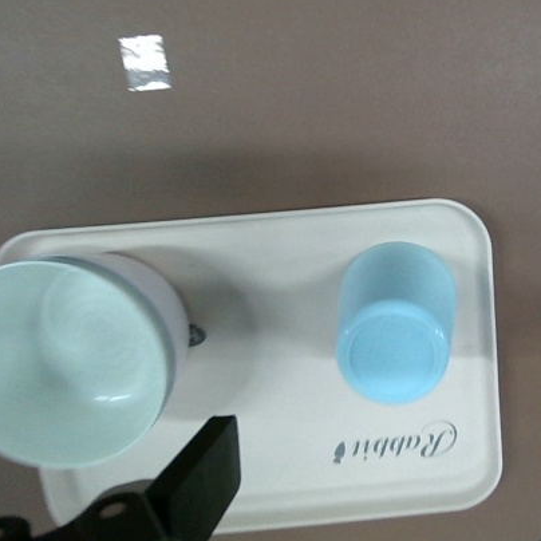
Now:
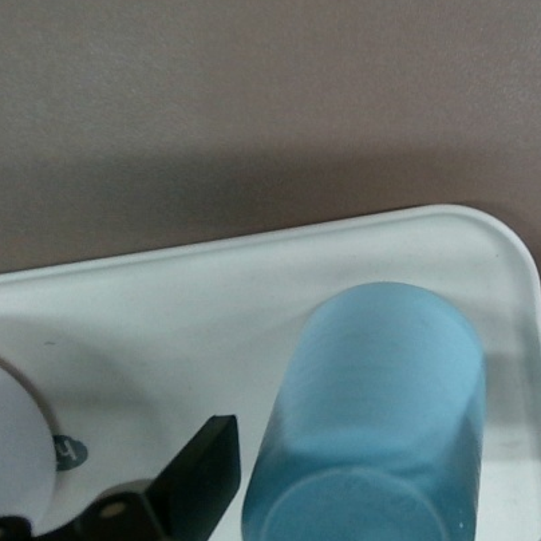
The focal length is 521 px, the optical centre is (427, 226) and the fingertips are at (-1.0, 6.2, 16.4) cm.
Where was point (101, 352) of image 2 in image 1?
[223, 273]
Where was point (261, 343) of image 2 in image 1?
[323, 273]
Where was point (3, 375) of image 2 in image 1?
[167, 282]
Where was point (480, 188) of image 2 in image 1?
[461, 190]
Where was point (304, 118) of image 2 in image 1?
[360, 139]
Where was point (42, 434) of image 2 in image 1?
[186, 319]
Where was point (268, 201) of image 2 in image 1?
[333, 188]
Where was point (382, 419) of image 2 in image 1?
[408, 297]
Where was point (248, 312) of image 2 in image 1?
[316, 254]
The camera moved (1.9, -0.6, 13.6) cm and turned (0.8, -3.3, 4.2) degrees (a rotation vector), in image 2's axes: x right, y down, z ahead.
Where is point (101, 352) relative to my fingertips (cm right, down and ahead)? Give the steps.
Match in image 1: (223, 273)
Lens distortion: small
With the camera's turn undone = (223, 273) rotated by (-0.8, 3.3, -4.2) degrees = (261, 293)
Shift in x = 261 - 101 = 160 px
Pixels from centre = 261 - 427 = -166 px
Depth = (focal length * move right - pixels from centre * move ahead) / shift = (521 * 1.9 - (-166) * 13.6) / 160 = (989.9 - (-2257.6)) / 160 = 3247.5 / 160 = 20.3 cm
Right of the camera: about -12.9 cm
Down from the camera: about 5.0 cm
Offset = (right, down, depth) - fingertips = (-12.9, 5.0, 20.3) - (-1.0, 6.2, 16.4) = (-11.9, -1.2, 3.9) cm
Is that point where the fingertips would close? no
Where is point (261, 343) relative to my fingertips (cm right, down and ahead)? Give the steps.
Match in image 1: (323, 273)
Lens distortion: small
With the camera's turn undone = (323, 273) rotated by (-0.8, 3.3, -4.2) degrees = (358, 286)
Shift in x = 358 - 261 = 97 px
Pixels from centre = 358 - 427 = -69 px
Depth = (focal length * move right - pixels from centre * move ahead) / shift = (521 * 1.9 - (-69) * 13.6) / 97 = (989.9 - (-938.4)) / 97 = 1928.3 / 97 = 19.9 cm
Right of the camera = (x - centre x) * depth / focal length = (261 - 427) * 19.9 / 521 = -6.3 cm
Down from the camera = (y - centre y) * depth / focal length = (343 - 226) * 19.9 / 521 = 4.5 cm
Offset = (right, down, depth) - fingertips = (-6.3, 4.5, 19.9) - (-1.0, 6.2, 16.4) = (-5.3, -1.7, 3.5) cm
Is that point where the fingertips would close? no
